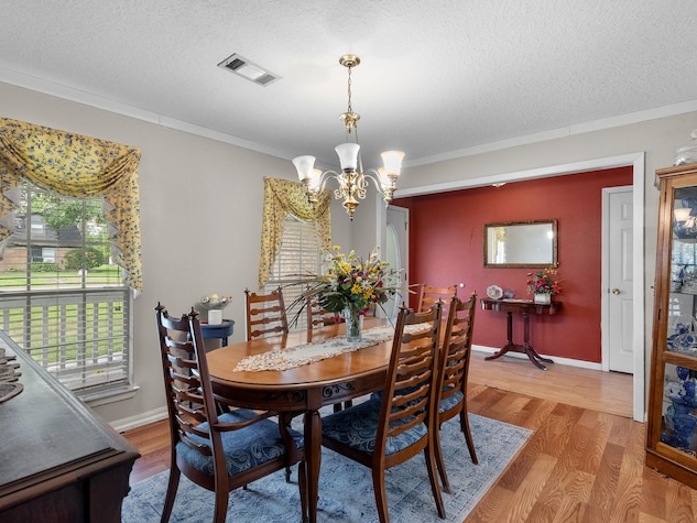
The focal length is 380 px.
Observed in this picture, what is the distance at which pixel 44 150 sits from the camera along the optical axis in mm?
2564

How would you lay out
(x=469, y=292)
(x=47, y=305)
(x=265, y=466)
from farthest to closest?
(x=469, y=292), (x=47, y=305), (x=265, y=466)

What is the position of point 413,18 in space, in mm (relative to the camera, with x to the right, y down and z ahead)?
(326, -1222, 1929)

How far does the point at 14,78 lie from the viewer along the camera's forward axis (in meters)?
2.50

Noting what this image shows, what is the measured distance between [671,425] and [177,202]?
397cm

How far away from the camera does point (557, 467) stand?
8.08 ft

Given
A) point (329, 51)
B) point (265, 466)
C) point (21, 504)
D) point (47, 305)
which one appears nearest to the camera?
point (21, 504)

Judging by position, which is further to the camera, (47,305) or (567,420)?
(567,420)

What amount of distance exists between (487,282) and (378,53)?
4063 millimetres

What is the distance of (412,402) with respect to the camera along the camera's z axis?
2.14 m

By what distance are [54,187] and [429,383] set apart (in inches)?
107

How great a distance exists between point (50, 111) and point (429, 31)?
2.58 metres

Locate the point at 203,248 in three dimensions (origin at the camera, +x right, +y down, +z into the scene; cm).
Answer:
(-134, -12, 354)

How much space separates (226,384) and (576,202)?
4.77m

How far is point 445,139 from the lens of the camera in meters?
3.81

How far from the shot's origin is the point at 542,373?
4.54m

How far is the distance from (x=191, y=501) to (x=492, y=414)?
2442 mm

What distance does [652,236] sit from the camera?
3.11 meters

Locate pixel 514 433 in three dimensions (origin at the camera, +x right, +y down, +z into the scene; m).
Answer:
(1.27, 1.31, 2.95)

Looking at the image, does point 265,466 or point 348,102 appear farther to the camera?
point 348,102

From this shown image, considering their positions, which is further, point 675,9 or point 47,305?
point 47,305

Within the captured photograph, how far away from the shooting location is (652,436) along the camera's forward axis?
2.50 m

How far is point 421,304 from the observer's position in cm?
357
